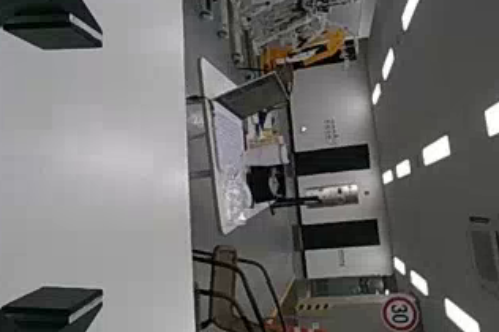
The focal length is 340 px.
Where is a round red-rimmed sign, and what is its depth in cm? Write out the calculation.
Pixel: (398, 309)
Edges: (382, 313), (419, 313)
Apparent span = 419 - 382 = 37 px
Actual span ~ 44.5 cm
Distance from the camera = focal length * actual span / apparent span = 340 * 44.5 / 37 = 408.9 cm
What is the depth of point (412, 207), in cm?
695.8
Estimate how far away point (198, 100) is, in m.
1.122
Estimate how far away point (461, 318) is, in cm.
466.3
